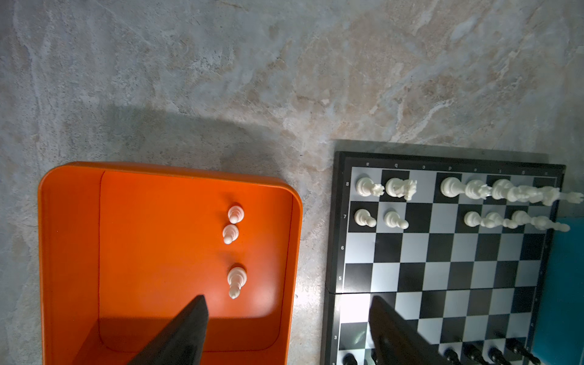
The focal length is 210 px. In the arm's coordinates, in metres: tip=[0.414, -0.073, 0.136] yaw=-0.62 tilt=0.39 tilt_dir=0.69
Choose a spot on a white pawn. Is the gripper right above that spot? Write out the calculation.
White pawn: pixel (392, 219)
Spot straight below the gripper: (273, 227)
Offset right in the image ≈ 0.122 m
Offset up in the image ≈ 0.008 m
Image right, in the arm's axes = (cos(yaw), sin(yaw)) = (cos(-0.62), sin(-0.62)) = (0.814, -0.581)
Image up, in the arm's axes = (-sin(yaw), cos(yaw)) = (0.581, 0.814)
Move = offset right × image right + offset up × image up = 0.122 × (0.814, -0.581) + 0.008 × (0.581, 0.814) = (0.104, -0.064) m
Target = tip + move = (0.414, -0.073) + (0.104, -0.064) = (0.518, -0.137) m
Length of the move = √(0.104² + (-0.064)²) = 0.122 m
Lined up (within 0.02 m)? 0.122 ≥ 0.02, so no
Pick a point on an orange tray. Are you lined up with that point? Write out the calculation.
Orange tray: pixel (134, 251)
Spot straight below the gripper: (273, 227)
Offset right in the image ≈ -0.137 m
Offset up in the image ≈ -0.018 m
Image right, in the arm's axes = (cos(yaw), sin(yaw)) = (cos(-0.62), sin(-0.62)) = (0.814, -0.581)
Image up, in the arm's axes = (-sin(yaw), cos(yaw)) = (0.581, 0.814)
Move = offset right × image right + offset up × image up = -0.137 × (0.814, -0.581) + (-0.018) × (0.581, 0.814) = (-0.122, 0.065) m
Target = tip + move = (0.414, -0.073) + (-0.122, 0.065) = (0.292, -0.008) m
Length of the move = √((-0.122)² + 0.065²) = 0.138 m
Lined up (within 0.02 m)? 0.138 ≥ 0.02, so no
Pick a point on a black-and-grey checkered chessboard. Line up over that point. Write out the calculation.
Black-and-grey checkered chessboard: pixel (459, 276)
Spot straight below the gripper: (273, 227)
Offset right in the image ≈ 0.217 m
Offset up in the image ≈ -0.060 m
Image right, in the arm's axes = (cos(yaw), sin(yaw)) = (cos(-0.62), sin(-0.62)) = (0.814, -0.581)
Image up, in the arm's axes = (-sin(yaw), cos(yaw)) = (0.581, 0.814)
Move = offset right × image right + offset up × image up = 0.217 × (0.814, -0.581) + (-0.060) × (0.581, 0.814) = (0.142, -0.175) m
Target = tip + move = (0.414, -0.073) + (0.142, -0.175) = (0.556, -0.248) m
Length of the move = √(0.142² + (-0.175)²) = 0.225 m
Lined up before the move (within 0.02 m)? 0.225 ≥ 0.02, so no
